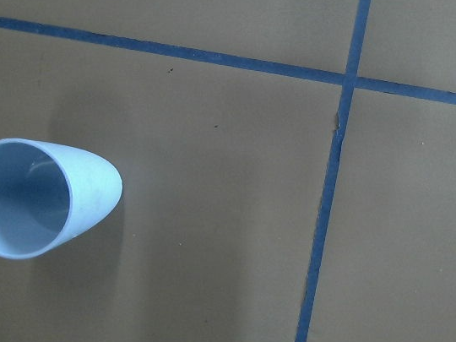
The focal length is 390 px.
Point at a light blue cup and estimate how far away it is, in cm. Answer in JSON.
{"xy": [57, 189], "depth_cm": 33.2}
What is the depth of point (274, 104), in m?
0.348
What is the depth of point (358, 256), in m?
0.348
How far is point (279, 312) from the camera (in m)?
0.353
